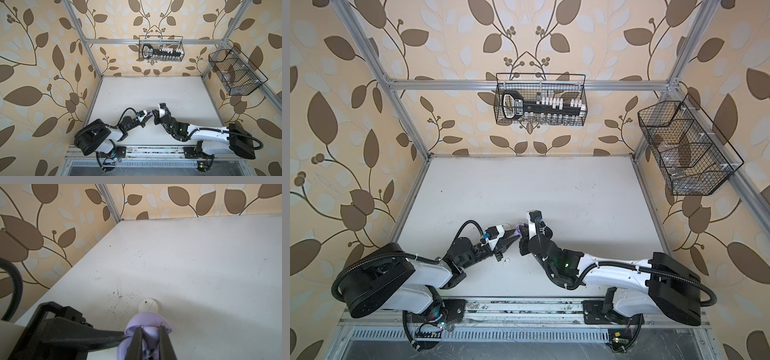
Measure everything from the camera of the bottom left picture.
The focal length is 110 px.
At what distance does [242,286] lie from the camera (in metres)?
0.247

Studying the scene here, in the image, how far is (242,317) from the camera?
8.36 inches

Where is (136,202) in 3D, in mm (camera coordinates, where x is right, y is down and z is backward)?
(-23, -372, -638)

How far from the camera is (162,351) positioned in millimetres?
68

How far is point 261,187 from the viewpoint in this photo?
0.345 metres

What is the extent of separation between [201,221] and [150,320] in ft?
1.638

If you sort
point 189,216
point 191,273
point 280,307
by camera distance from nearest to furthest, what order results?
point 280,307 → point 191,273 → point 189,216

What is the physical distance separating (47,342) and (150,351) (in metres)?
0.089

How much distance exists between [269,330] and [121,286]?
1.159ft

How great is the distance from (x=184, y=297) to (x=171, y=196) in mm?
463

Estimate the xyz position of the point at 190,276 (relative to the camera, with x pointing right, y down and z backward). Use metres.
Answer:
(0.141, 0.012, -0.311)

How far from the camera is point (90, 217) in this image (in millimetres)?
659

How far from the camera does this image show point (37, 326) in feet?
0.410

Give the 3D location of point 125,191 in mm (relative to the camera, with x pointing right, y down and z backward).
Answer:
(-80, -417, -626)

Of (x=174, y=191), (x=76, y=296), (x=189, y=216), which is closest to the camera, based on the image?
(x=76, y=296)

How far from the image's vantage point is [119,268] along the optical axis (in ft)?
1.442

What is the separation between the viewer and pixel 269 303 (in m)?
0.210

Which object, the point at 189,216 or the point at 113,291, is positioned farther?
the point at 189,216

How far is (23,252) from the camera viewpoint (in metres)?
0.477

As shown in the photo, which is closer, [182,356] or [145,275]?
[182,356]

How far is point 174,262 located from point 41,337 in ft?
1.095

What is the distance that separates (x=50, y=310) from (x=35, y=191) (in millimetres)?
563

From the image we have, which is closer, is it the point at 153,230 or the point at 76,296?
the point at 76,296
